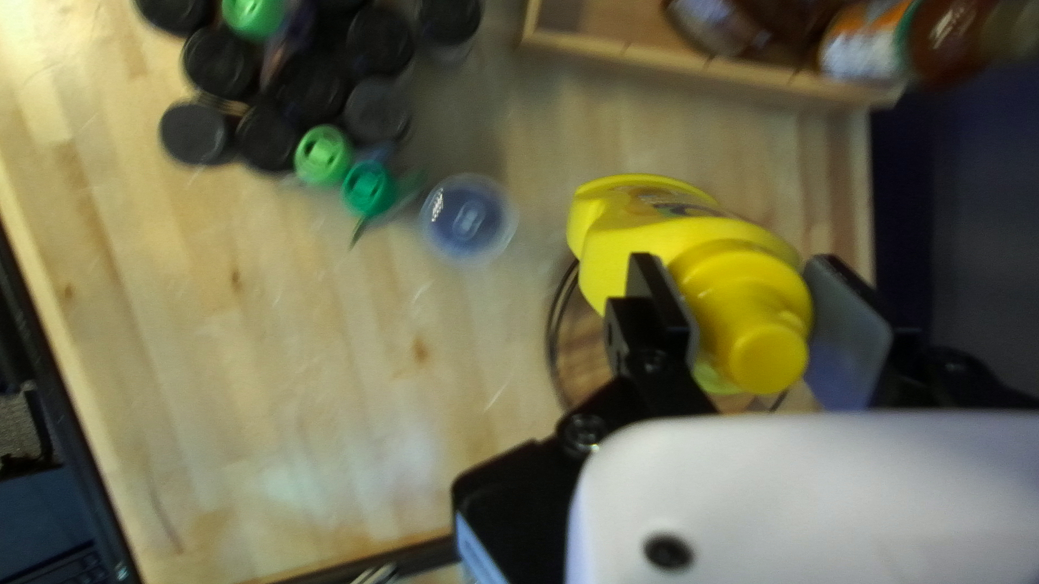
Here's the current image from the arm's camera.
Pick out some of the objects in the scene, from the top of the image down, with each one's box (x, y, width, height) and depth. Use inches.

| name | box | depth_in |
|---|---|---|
| wooden tray | [521, 0, 383, 108] | 19.3 |
| brown sauce bottle | [908, 0, 131, 88] | 12.6 |
| black-capped spice jar | [337, 6, 79, 74] | 14.7 |
| black-capped spice jar | [182, 25, 80, 76] | 14.3 |
| black-capped spice jar | [269, 53, 81, 76] | 14.7 |
| black-capped spice jar | [341, 78, 71, 67] | 14.9 |
| black-capped spice jar | [235, 101, 67, 71] | 14.8 |
| black-capped spice jar | [159, 102, 79, 63] | 14.4 |

